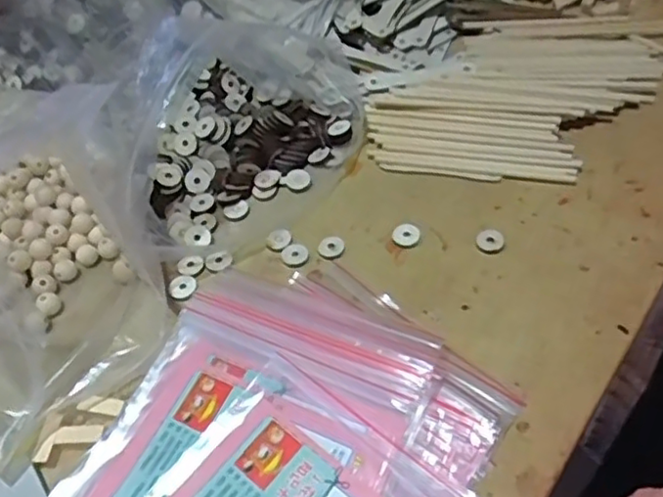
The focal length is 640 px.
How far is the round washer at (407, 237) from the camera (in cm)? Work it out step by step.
Edge pixels: (391, 235), (420, 235)
True span ≈ 2.1 cm
Span in pixels = 420 - 391 = 29 px
Distance = focal length · true span / span in pixels = 640 · 2.1 / 29 = 46.3 cm
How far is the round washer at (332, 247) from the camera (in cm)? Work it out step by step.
Edge pixels: (317, 248), (345, 248)
True span ≈ 2.0 cm
Span in pixels = 345 - 317 = 28 px
Distance = focal length · true span / span in pixels = 640 · 2.0 / 28 = 45.7 cm
